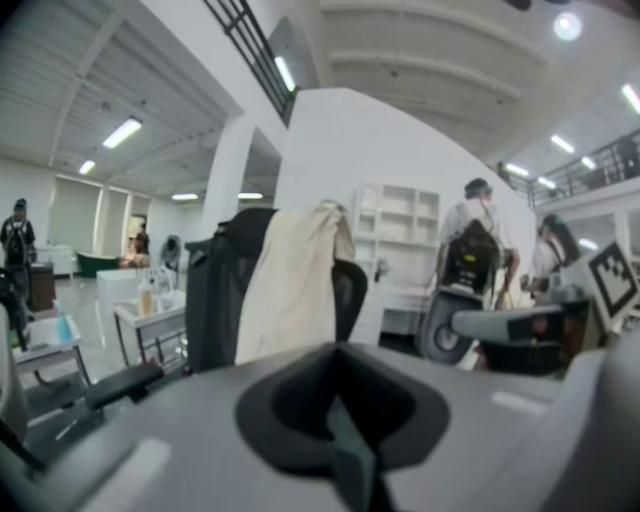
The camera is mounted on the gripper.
(1) Which one is closer up, point x=342, y=108 or the garment near x=299, y=284?
Solution: In the depth comparison of point x=342, y=108 and the garment near x=299, y=284, the closer one is the garment near x=299, y=284.
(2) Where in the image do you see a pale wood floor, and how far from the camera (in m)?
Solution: I don't see the pale wood floor anywhere in the frame.
